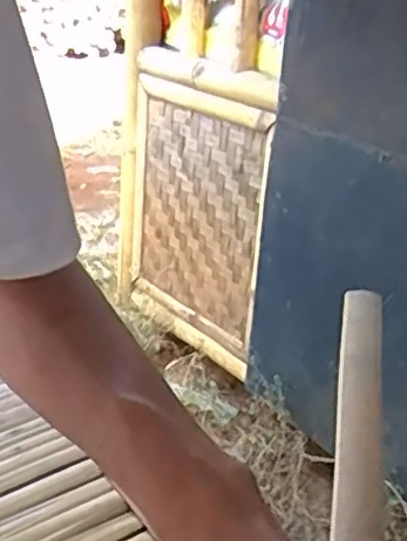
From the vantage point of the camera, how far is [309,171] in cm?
132.2

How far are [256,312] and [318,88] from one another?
18.23 inches

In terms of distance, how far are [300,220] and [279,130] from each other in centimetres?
17.3

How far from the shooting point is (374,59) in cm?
124.5

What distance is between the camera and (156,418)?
31.9 cm

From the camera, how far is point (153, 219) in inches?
69.95

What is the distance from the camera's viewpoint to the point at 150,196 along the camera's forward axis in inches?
69.21

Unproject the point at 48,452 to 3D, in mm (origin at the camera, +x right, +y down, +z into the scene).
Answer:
(-132, 156, 608)

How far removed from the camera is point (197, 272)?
169.0 cm

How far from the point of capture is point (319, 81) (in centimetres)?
132.1

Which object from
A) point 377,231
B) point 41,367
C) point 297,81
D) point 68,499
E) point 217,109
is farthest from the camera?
point 217,109

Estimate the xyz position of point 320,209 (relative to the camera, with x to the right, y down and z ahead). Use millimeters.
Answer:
(207, -109, 1297)

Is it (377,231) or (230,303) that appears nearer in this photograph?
(377,231)

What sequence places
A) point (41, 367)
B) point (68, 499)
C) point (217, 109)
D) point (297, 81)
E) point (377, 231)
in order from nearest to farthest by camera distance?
1. point (41, 367)
2. point (68, 499)
3. point (377, 231)
4. point (297, 81)
5. point (217, 109)

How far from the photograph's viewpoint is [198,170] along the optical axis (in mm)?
1589

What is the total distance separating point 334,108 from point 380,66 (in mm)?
99

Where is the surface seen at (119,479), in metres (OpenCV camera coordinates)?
(-0.038, 0.095, 0.325)

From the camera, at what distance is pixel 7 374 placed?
0.372 m

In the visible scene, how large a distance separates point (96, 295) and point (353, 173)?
90.9 centimetres

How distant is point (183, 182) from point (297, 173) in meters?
0.360

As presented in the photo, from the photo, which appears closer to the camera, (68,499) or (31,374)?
(31,374)

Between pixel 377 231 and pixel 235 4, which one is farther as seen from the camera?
pixel 235 4

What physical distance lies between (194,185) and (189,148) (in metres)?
0.083
